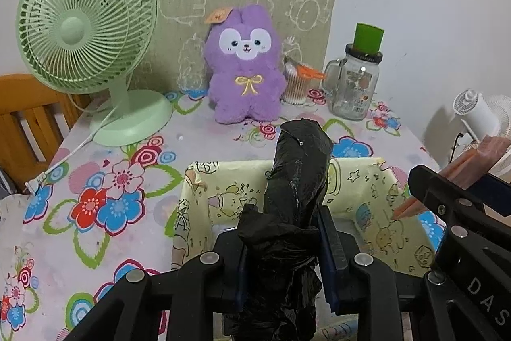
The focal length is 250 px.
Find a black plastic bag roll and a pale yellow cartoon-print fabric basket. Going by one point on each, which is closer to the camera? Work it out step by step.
Black plastic bag roll: pixel (279, 312), depth ≈ 7.9 cm
Pale yellow cartoon-print fabric basket: pixel (364, 192), depth ≈ 26.1 cm
Comparison: 7.9 < 26.1
Closer: black plastic bag roll
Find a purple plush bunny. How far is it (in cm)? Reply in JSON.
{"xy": [248, 84], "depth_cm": 39.8}
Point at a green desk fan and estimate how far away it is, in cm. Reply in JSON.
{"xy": [100, 30], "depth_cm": 20.8}
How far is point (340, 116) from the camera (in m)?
0.48
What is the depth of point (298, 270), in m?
0.09
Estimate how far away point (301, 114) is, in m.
0.48
